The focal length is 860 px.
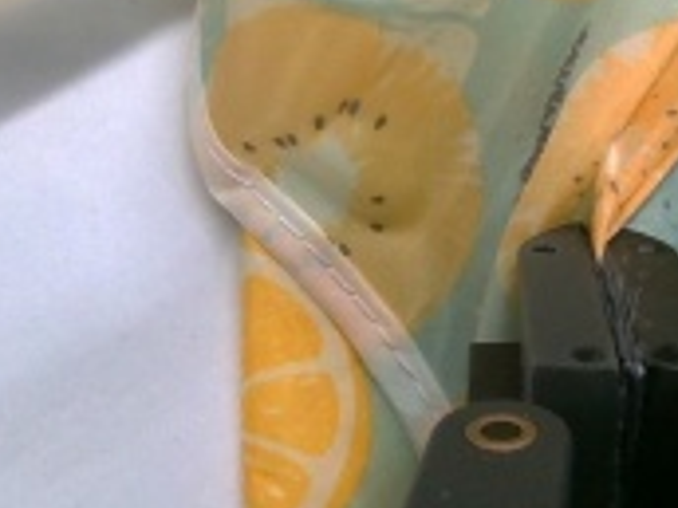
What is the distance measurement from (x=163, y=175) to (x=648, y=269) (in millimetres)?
70

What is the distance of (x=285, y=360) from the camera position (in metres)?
0.11

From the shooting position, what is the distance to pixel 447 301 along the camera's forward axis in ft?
0.34

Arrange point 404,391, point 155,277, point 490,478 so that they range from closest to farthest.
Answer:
point 490,478 < point 404,391 < point 155,277

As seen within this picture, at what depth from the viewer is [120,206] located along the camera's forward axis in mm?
123

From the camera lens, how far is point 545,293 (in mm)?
86

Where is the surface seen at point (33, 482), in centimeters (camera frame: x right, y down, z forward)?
(-3.5, 2.7, 10.8)

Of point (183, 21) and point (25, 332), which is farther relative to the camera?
point (183, 21)

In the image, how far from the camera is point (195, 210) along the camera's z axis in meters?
0.13

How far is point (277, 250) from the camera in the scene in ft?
0.37

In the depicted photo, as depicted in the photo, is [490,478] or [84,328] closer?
[490,478]

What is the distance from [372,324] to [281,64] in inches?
1.50

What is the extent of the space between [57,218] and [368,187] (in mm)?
41

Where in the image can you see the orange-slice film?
(612, 171)

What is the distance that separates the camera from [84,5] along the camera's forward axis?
0.434 feet

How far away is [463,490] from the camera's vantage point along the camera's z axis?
6.1cm

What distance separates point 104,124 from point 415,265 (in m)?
0.05

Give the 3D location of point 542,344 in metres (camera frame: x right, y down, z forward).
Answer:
(0.019, 0.008, 0.077)
